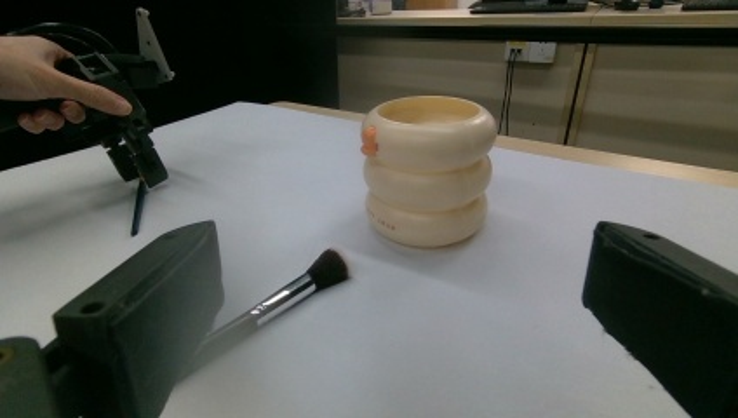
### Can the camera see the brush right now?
Yes

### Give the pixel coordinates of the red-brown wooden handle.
Can't see any red-brown wooden handle

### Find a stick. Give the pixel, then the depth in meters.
136,209, 0.37 m

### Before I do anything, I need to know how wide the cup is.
0.10 m

